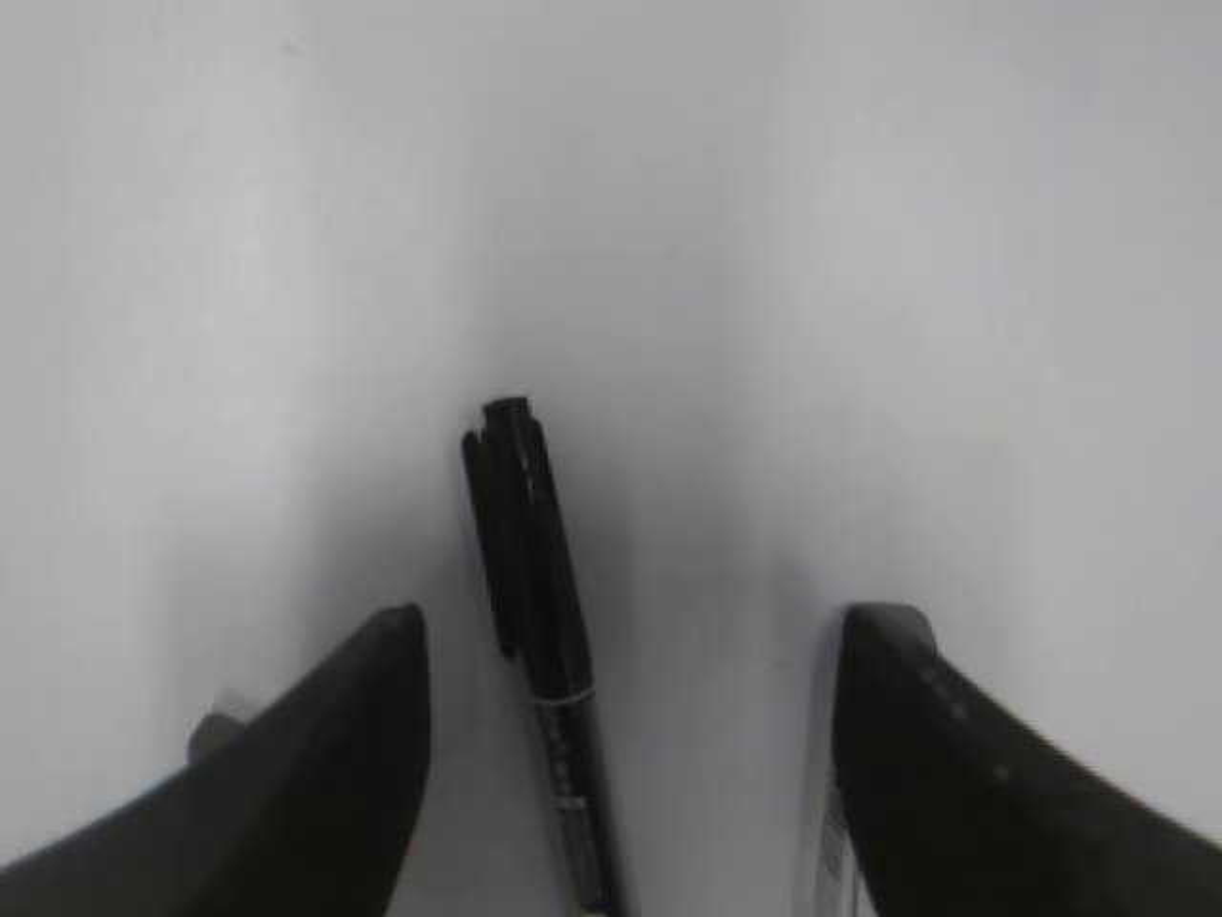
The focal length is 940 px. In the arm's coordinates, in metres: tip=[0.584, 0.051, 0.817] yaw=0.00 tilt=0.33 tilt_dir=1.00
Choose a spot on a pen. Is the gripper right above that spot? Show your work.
Pen: at (527, 564)
Where the gripper would land: (587, 614)
Gap right in the picture ≈ -0.010 m
Gap up in the picture ≈ 0.009 m
Picture right, in the arm's axes = (cos(yaw), sin(yaw)) = (cos(0.00), sin(0.00)) = (1.000, 0.000)
Picture up, in the arm's axes = (-sin(yaw), cos(yaw)) = (0.000, 1.000)
Move = gap right × picture right + gap up × picture up = -0.010 × (1.000, 0.000) + 0.009 × (0.000, 1.000) = (-0.010, 0.009) m
New position = tip + move = (0.584, 0.051) + (-0.010, 0.009) = (0.574, 0.060) m
Length of the move = √((-0.010)² + 0.009²) = 0.013 m
Lined up (within 0.02 m)? 0.013 < 0.02, so yes
